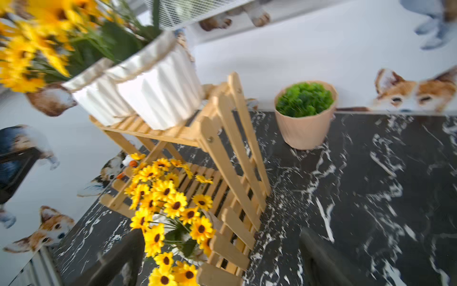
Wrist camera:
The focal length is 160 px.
Prompt: distance camera the white ribbed sunflower pot at column 91, row 86
1. 5.3 in 2. 9.5 in 3. 3.0 in
Response: 2

Prompt: distance camera the beige succulent pot at column 303, row 131
1. 14.7 in 2. 51.0 in 3. 95.1 in 4. 27.4 in
Response: 1

Prompt: How far must the arm move sideways so the gripper is aligned with the beige succulent pot at column 303, row 131?
1. left by 7.5 in 2. right by 7.5 in
Response: 2

